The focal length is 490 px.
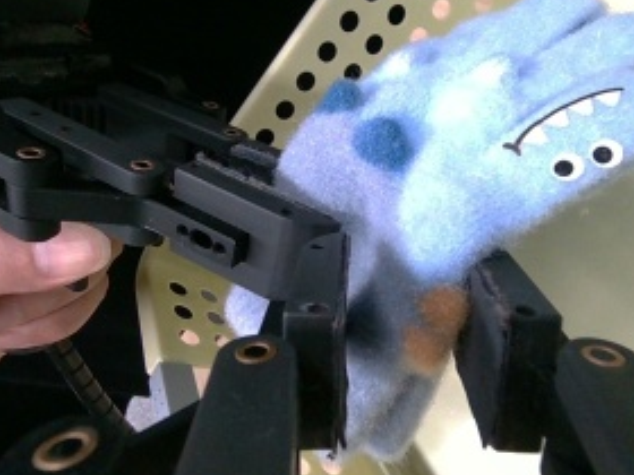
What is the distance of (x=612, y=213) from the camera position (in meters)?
0.17

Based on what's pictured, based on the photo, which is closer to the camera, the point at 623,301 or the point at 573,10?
the point at 573,10

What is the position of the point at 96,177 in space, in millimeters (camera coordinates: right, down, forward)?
(-51, -14, 119)

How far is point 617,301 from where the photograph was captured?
156 millimetres

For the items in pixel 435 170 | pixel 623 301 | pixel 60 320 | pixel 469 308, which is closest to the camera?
pixel 469 308

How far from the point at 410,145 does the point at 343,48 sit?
115 millimetres

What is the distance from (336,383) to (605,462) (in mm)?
37

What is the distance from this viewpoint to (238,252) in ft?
0.37

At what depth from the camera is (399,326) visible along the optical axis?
97mm

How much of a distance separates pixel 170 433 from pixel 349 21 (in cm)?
18.6

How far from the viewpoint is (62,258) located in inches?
5.32

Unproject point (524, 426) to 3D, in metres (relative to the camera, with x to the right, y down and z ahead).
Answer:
(0.030, 0.027, 0.068)

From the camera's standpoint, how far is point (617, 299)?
156mm

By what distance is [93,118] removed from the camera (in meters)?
0.16

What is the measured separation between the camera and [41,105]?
14.5cm

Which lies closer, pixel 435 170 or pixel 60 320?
pixel 435 170

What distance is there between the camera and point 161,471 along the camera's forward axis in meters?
0.06

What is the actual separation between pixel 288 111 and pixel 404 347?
0.15 metres

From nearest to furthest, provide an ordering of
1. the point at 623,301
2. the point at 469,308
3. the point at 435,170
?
the point at 469,308
the point at 435,170
the point at 623,301

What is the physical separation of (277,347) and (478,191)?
54 mm

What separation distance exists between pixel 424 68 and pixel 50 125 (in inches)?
3.60

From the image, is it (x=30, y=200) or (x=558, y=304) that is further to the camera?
(x=558, y=304)

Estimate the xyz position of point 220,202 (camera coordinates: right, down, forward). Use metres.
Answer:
(-0.022, -0.008, 0.114)
